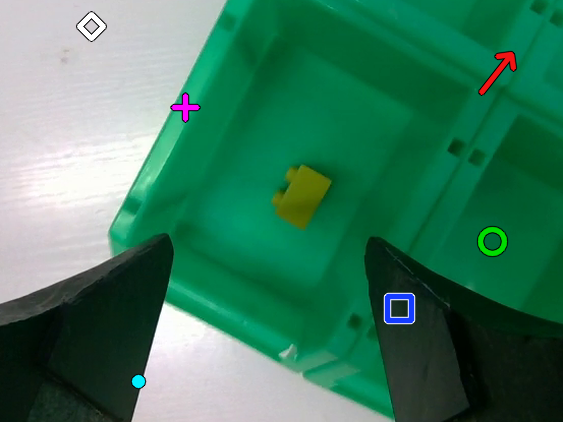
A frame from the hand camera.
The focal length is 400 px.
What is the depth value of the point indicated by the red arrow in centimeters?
15.7 centimetres
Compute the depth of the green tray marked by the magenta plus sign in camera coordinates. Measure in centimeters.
16.7 centimetres
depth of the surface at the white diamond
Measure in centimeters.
23.7 centimetres
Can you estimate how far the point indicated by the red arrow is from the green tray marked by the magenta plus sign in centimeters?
13.5 centimetres
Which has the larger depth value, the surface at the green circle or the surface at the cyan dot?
the surface at the green circle
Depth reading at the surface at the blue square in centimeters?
10.5 centimetres
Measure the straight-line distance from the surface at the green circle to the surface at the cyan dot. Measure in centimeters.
21.9 centimetres
